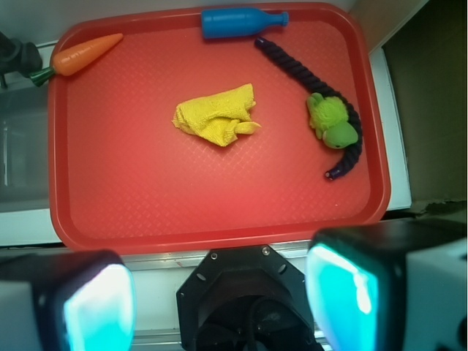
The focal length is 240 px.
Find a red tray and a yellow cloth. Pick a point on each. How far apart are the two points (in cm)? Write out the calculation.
Red tray: pixel (109, 220), depth ≈ 28.9 cm
Yellow cloth: pixel (216, 114), depth ≈ 28.3 cm
Difference in the image plane ≈ 18.1 cm
Depth difference = 28.9 - 28.3 = 0.6 cm
Straight-line distance = √(difference in the image plane² + depth difference²) = √(18.1² + 0.6²) = 18.1 cm
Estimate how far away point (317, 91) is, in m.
0.298
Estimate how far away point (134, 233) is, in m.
0.289
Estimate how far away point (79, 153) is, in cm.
29.4
